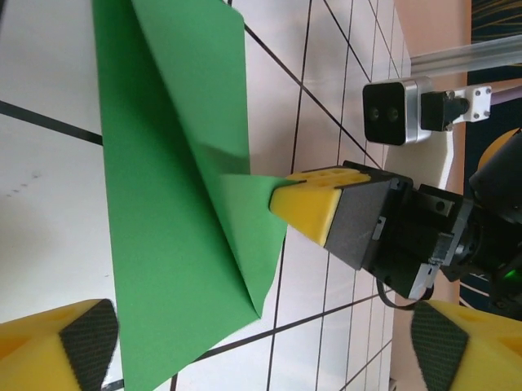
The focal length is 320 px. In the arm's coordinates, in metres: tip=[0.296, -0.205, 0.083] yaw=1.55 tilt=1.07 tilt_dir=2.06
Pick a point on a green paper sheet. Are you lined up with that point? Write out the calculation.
Green paper sheet: at (196, 235)
Spot straight below the gripper: (111, 277)
Offset right in the image ~ 0.050 m
Offset up in the image ~ 0.012 m
Image right, in the arm's axes = (cos(yaw), sin(yaw)) = (cos(1.55), sin(1.55)) = (0.021, 1.000)
Image up, in the arm's axes = (-sin(yaw), cos(yaw)) = (-1.000, 0.021)
Move = offset right * image right + offset up * image up = 0.050 * (0.021, 1.000) + 0.012 * (-1.000, 0.021) = (-0.011, 0.050) m
Target = tip + move = (0.296, -0.205) + (-0.011, 0.050) = (0.285, -0.155) m
Distance to move = sqrt((-0.011)**2 + 0.050**2) = 0.051 m
Lined up (within 0.02 m)? 0.051 >= 0.02, so no
